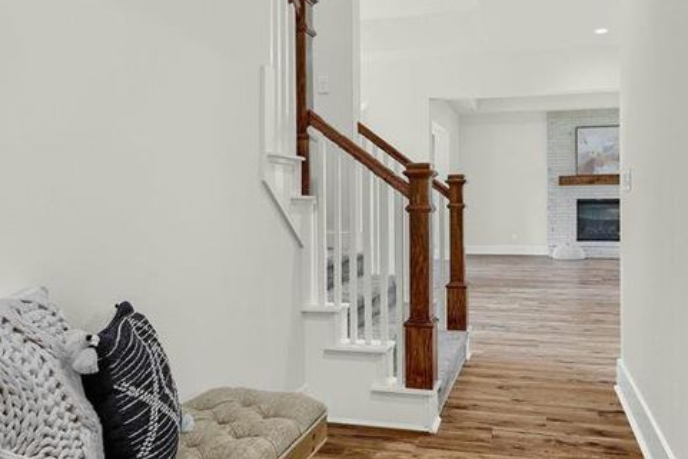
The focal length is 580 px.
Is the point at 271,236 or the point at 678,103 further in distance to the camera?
the point at 271,236

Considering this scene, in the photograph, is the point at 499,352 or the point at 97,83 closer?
the point at 97,83

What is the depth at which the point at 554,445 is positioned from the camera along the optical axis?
2.55m

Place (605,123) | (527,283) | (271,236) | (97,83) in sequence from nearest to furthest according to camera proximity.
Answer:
(97,83), (271,236), (527,283), (605,123)

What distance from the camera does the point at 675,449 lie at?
6.40ft

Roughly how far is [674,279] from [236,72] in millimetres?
1808

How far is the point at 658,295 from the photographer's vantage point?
2.21 meters

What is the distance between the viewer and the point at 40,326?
50.1 inches

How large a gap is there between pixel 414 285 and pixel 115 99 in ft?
5.27

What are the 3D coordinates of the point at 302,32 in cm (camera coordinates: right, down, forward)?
(-22, -111, 321)

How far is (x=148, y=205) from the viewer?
6.04 feet

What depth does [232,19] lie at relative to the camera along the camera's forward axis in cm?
228

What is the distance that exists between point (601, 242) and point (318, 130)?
820cm

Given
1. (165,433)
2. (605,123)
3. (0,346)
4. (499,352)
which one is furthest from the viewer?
(605,123)

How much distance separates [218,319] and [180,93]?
0.82 m

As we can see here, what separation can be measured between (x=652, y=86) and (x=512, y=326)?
2.97 m

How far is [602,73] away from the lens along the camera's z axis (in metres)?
6.50

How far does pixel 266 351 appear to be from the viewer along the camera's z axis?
8.28ft

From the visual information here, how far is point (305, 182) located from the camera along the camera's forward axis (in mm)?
3232

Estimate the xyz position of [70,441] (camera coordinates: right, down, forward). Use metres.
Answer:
(-0.51, 0.39, 1.15)

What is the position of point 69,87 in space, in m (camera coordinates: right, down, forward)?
(-0.71, -0.37, 1.55)

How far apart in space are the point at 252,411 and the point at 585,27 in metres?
5.58

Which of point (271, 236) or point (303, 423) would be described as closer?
point (303, 423)
